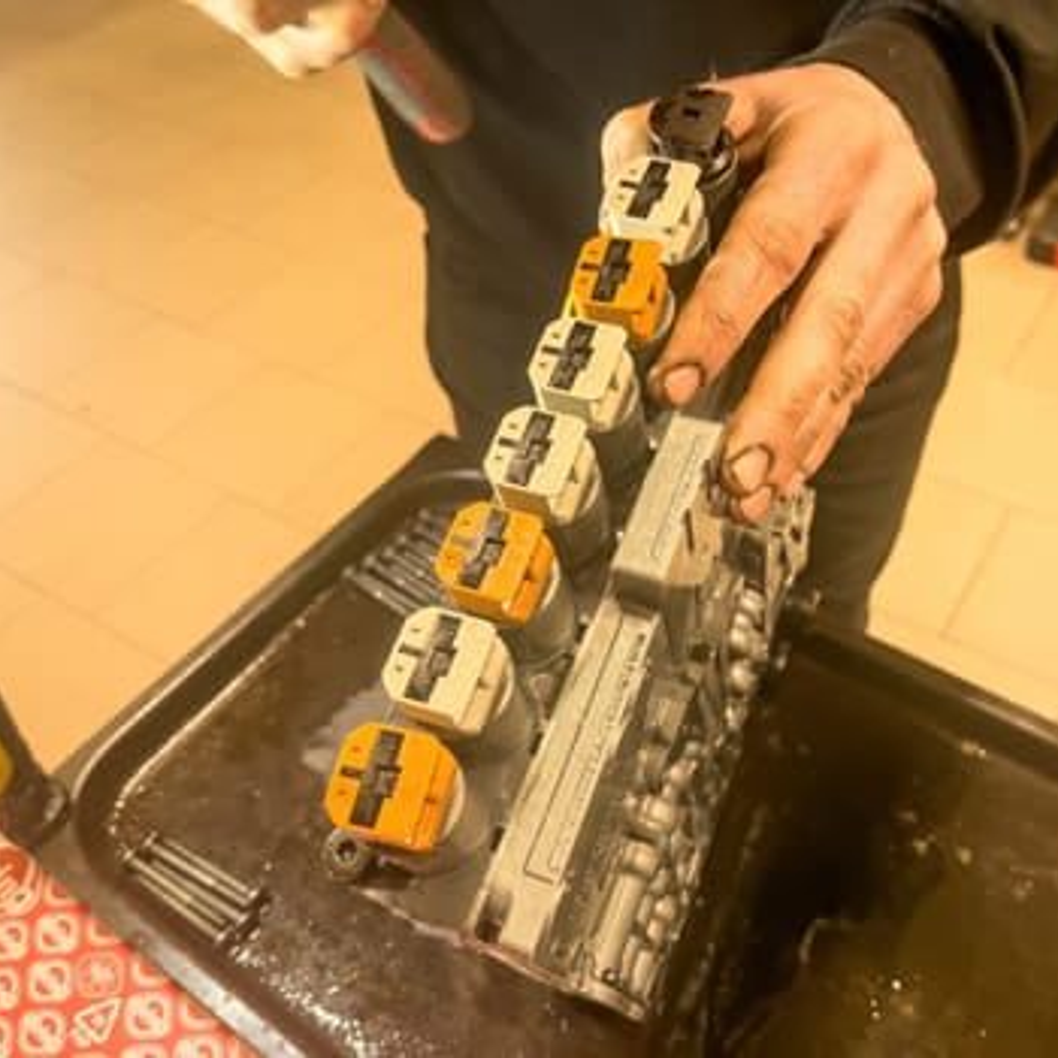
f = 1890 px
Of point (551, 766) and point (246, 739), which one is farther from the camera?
Point (246, 739).
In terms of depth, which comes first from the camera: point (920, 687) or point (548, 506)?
Point (548, 506).
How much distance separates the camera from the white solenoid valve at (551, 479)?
About 545 mm.
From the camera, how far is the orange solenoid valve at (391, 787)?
About 530 mm.
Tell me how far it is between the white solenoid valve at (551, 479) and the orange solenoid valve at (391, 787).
About 99 mm.
